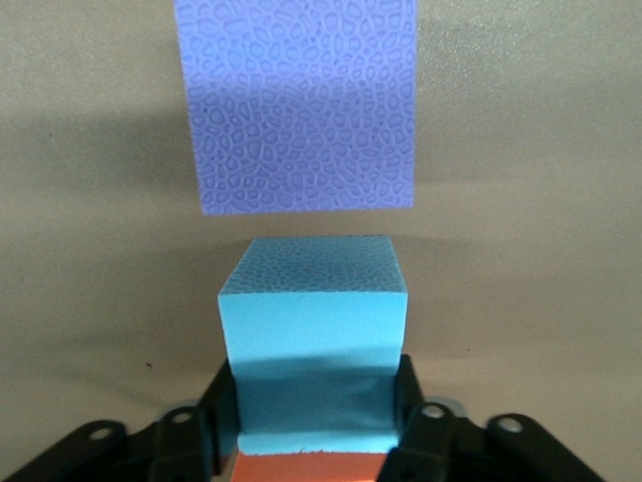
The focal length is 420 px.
To line the hand up with the purple block at [301, 90], how far left or right, and how far up or down?
A. 0.0 inches to the left; 3.9 inches down B. 0.0 inches to the left; 3.9 inches up
B.
Shift the hand to face the blue block at [311, 298]: how much over and up or down?
A. 0.0 inches to the left; 1.6 inches down B. 0.0 inches to the left; 1.6 inches up
B.
